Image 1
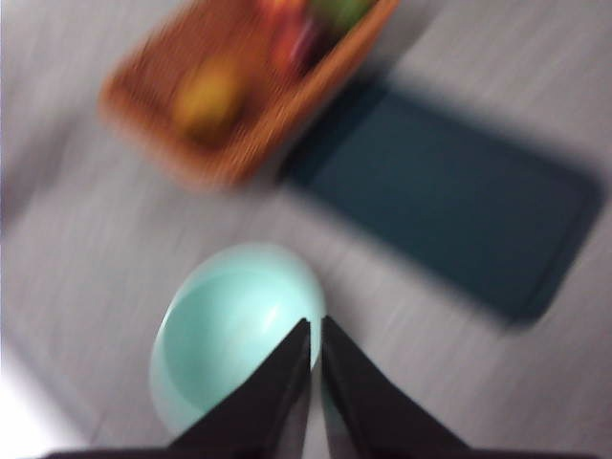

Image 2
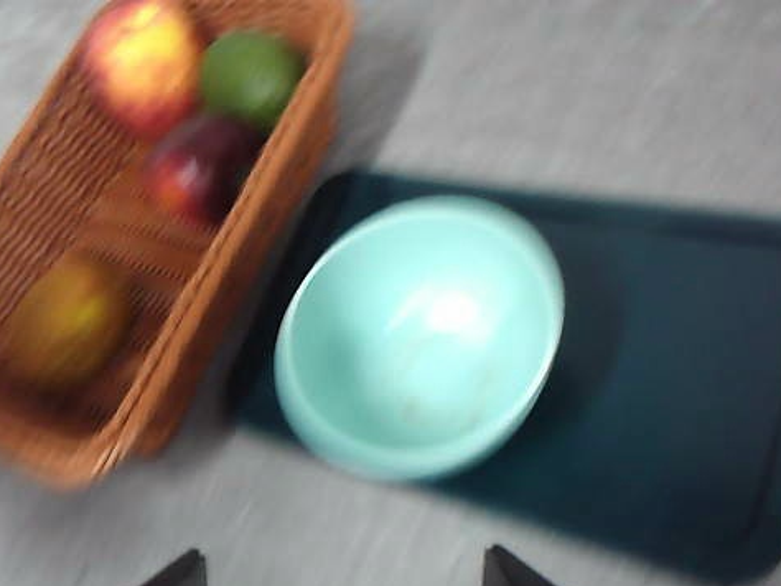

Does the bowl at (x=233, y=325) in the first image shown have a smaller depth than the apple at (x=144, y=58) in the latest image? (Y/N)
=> Y
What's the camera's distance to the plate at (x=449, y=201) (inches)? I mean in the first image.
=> 15.3 inches
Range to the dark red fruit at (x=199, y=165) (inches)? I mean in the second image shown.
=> 15.5 inches
